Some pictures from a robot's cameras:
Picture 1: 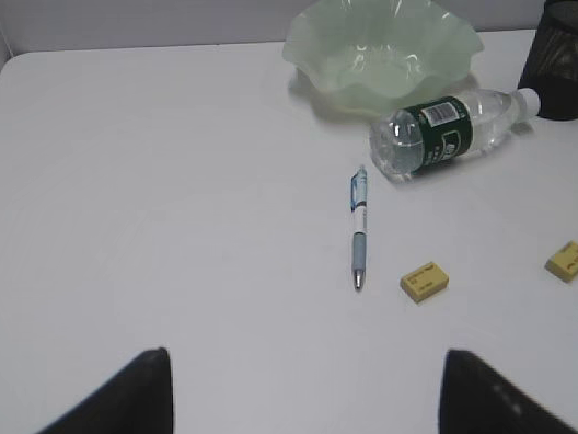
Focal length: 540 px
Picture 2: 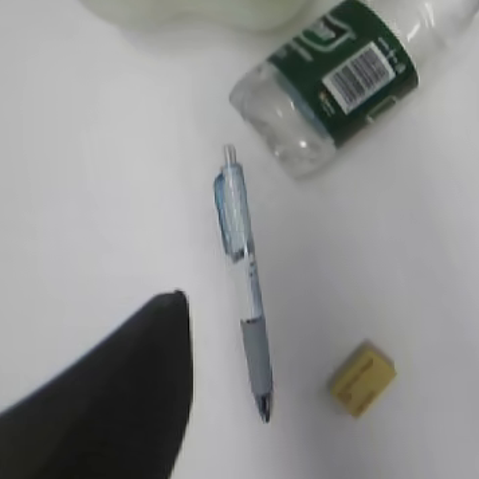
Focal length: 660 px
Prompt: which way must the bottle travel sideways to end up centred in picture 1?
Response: Left

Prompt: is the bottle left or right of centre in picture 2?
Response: Right

